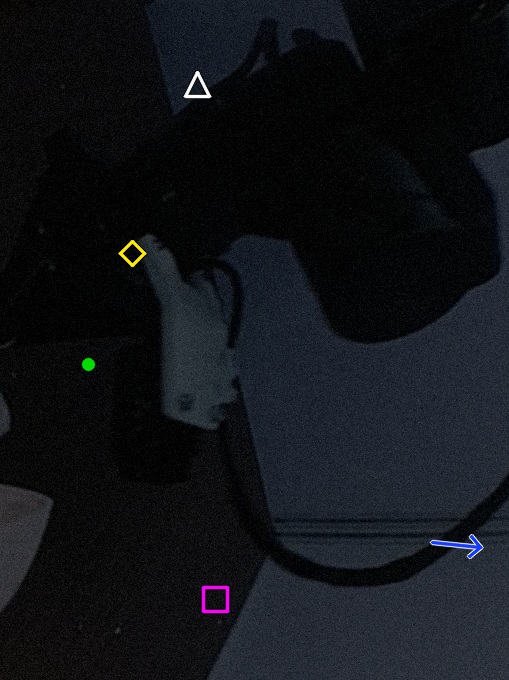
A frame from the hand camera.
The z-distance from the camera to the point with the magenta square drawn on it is 69.6cm.
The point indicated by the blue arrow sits 82.4cm from the camera.
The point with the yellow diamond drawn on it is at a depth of 26.0cm.
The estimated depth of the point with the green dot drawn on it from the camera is 51.4cm.
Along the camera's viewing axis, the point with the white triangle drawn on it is 75.4cm out.
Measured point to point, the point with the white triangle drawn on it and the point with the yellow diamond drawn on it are 56.1cm apart.
